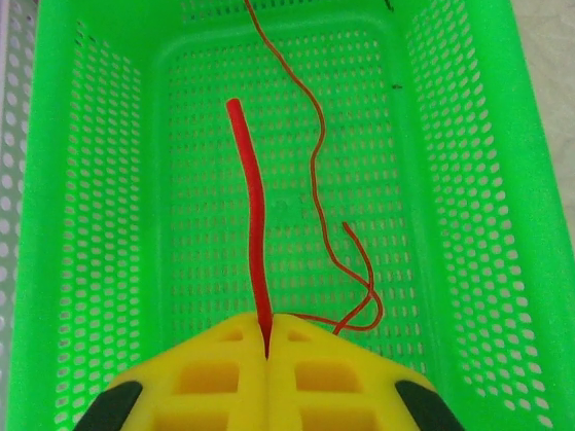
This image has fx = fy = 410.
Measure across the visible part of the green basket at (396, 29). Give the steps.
True size ≈ 26.2 cm
Edges: (25, 184), (554, 183)
Size in pixels = √((554 - 25)² + (184 - 183)²) = 529 px
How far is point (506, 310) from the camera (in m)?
0.199
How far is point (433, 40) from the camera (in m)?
0.255
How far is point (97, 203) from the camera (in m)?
0.253
